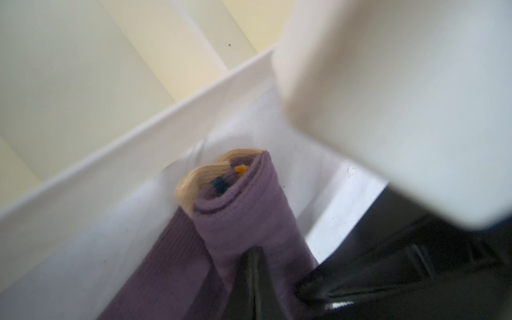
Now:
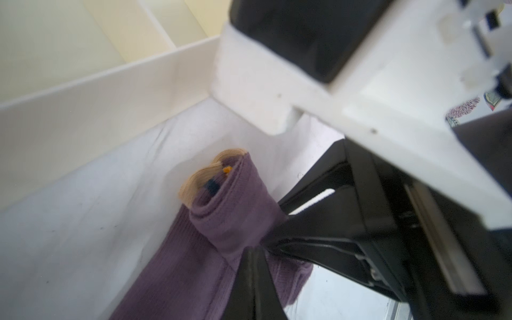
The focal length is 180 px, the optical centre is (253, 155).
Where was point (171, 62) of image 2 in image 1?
moved
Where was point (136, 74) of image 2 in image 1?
moved
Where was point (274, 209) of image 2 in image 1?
moved
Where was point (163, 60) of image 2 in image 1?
moved
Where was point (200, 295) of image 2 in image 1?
hidden
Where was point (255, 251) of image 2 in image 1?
on the gripper
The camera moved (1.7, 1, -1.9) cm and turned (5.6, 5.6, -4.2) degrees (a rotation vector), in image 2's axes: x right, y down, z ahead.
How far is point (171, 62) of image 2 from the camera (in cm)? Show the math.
Match in image 1: it moved, so can't triangulate
Depth ≈ 7.9 cm
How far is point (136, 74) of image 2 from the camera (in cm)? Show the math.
Match in image 1: it moved, so can't triangulate
Depth ≈ 7.1 cm
